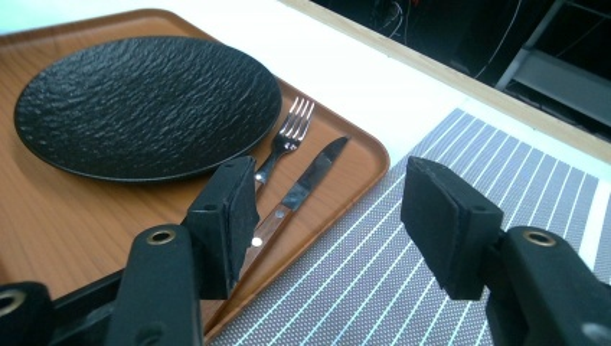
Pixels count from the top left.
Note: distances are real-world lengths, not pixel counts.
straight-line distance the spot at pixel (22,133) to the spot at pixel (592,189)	47.8 centimetres
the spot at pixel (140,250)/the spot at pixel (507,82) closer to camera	the spot at pixel (140,250)
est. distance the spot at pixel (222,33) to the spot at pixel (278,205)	29.7 centimetres
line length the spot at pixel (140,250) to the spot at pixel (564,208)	33.3 centimetres
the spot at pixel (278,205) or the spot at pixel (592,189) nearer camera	the spot at pixel (278,205)
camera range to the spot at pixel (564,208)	27.2 centimetres
